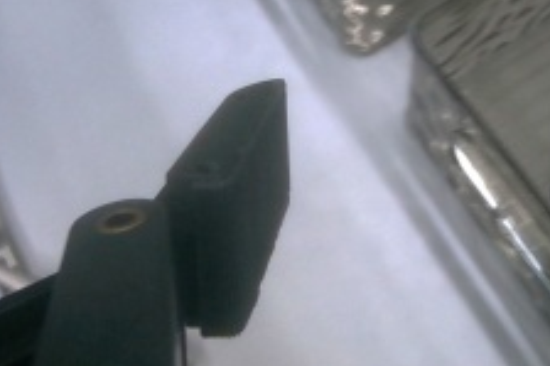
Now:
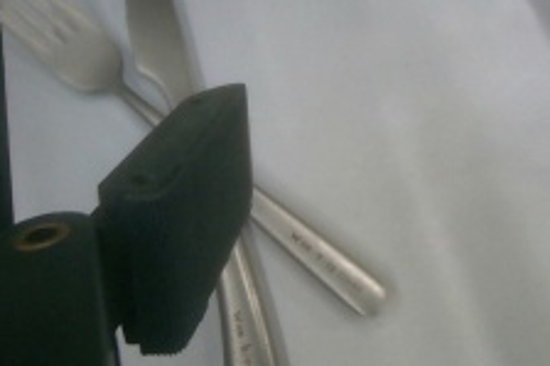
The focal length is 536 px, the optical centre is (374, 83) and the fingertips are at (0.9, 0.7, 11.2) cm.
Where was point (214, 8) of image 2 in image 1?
[12, 129]
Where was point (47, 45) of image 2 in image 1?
out of view
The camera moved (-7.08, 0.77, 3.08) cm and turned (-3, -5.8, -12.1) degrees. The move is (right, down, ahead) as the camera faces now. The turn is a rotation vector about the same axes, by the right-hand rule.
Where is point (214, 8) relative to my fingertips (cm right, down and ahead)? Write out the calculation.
In image 1: (12, 129)
Lens distortion: small
With the camera's turn undone = (12, 129) rotated by (3, 5.8, 12.1) degrees = (87, 32)
Disparity in x = 87 - 214 = -127 px
Pixels from centre = 87 - 374 = -287 px
Depth = (focal length × move right - pixels from centre × move ahead) / disparity = (536 × (-7.08) - (-287) × 3.08) / (-127) = (-3794.88 - (-883.96)) / (-127) = -2910.92 / (-127) = 22.9 cm
Right of the camera = (x - centre x) × depth / focal length = (214 - 374) × 22.9 / 536 = -6.8 cm
Down from the camera = (y - centre y) × depth / focal length = (8 - 83) × 22.9 / 536 = -3.2 cm
From the fingertips = (right, down, depth) - fingertips = (-6.8, -3.2, 22.9) - (0.9, 0.7, 11.2) = (-7.7, -3.9, 11.7) cm
Would closing now pinch that exact spot? no
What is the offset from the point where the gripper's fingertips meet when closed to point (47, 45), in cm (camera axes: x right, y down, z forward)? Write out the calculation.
In image 1: out of view, so can't triangulate
Depth ≈ 21.6 cm
Right of the camera = (x - centre x) × depth / focal length = (47 - 374) × 21.6 / 536 = -13.2 cm
Down from the camera = (y - centre y) × depth / focal length = (45 - 83) × 21.6 / 536 = -1.5 cm
From the fingertips = (right, down, depth) - fingertips = (-13.2, -1.5, 21.6) - (0.9, 0.7, 11.2) = (-14.1, -2.2, 10.4) cm
Would closing now pinch that exact spot? no
